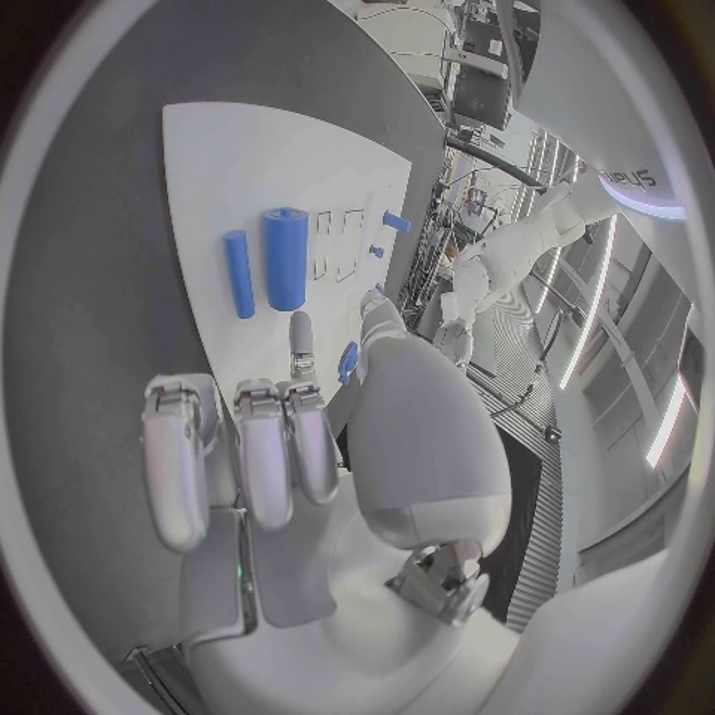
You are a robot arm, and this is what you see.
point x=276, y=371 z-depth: 21.5 cm
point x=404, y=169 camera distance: 29.1 cm
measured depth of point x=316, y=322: 25.0 cm
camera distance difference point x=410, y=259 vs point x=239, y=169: 52.2 cm
